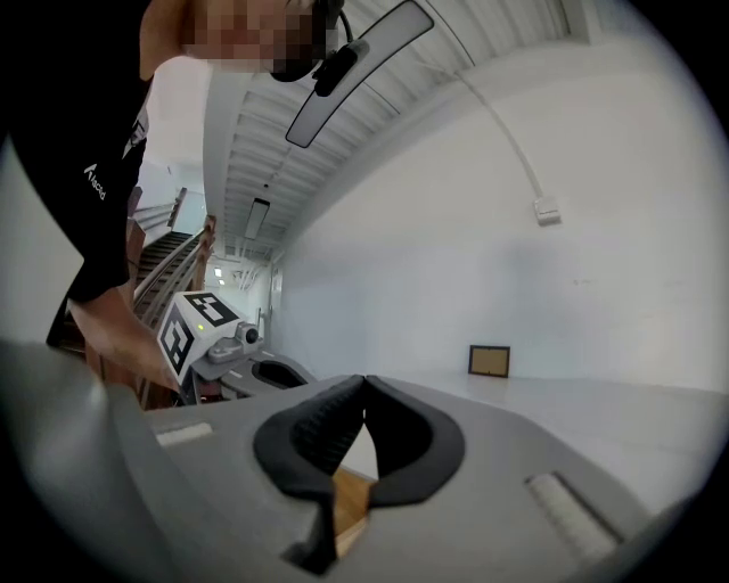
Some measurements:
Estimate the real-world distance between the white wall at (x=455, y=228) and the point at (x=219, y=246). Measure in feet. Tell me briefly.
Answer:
Around 16.1 ft, point to point.
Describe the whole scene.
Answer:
A wide fisheye view looks past a grey gripper with black fingers into a white-walled indoor space with a ribbed ceiling. On the left, a person in a black shirt, with a blurred face, has an arm extended toward a second gripper device topped by a white cube with black-and-white markers. A staircase and ceiling lights are visible behind them, and a small brown frame stands near the wall.
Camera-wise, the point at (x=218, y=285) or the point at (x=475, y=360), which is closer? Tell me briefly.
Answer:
That's the point at (x=475, y=360).
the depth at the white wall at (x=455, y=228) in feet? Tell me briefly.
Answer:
Approximately 2.4 ft.
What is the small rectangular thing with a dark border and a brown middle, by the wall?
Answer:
It looks like a small picture frame with a brown panel inside.
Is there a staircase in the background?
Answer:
Yes, there is a staircase on the left side in the background.
